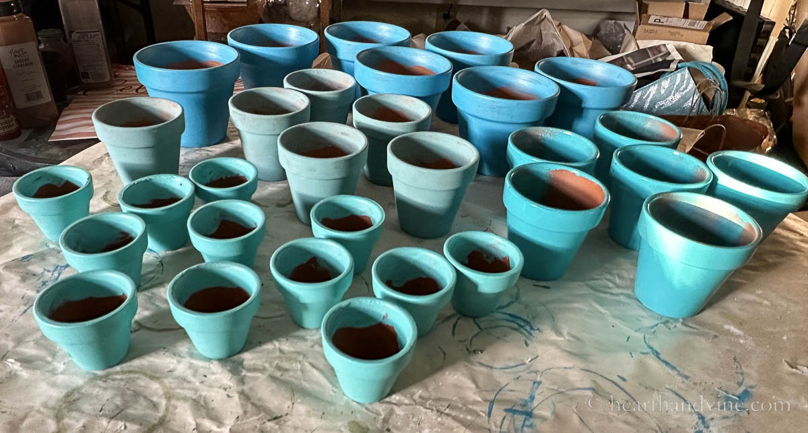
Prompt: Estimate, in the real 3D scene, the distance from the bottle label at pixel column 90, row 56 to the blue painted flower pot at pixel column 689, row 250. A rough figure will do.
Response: Approximately 0.87 m

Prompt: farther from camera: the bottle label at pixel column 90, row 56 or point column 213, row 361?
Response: The bottle label at pixel column 90, row 56

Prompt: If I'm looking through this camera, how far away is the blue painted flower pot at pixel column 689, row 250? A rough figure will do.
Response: Approximately 0.50 m

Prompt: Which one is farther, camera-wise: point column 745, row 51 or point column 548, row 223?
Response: Point column 745, row 51

